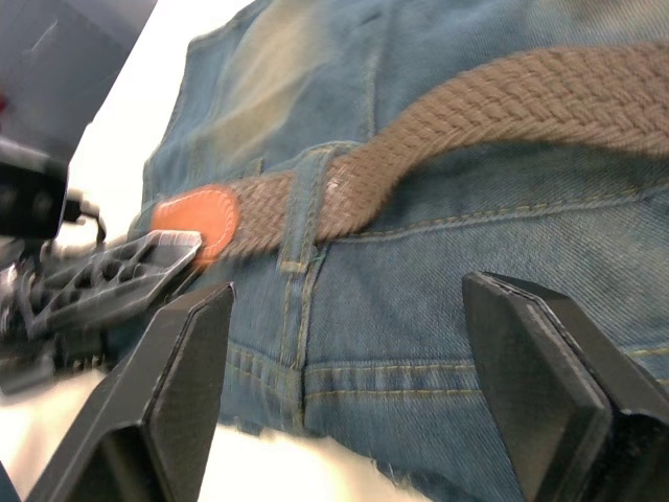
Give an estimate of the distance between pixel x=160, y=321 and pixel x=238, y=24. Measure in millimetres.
I'd say 389 millimetres.
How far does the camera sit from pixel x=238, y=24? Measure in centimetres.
38.9 centimetres, roughly.
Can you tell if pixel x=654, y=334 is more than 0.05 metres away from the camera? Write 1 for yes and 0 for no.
1
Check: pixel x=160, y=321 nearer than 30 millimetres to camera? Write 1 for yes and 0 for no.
0
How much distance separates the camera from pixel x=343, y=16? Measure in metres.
Roughly 0.238 metres.
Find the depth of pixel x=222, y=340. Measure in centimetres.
Its depth is about 9.3 centimetres.
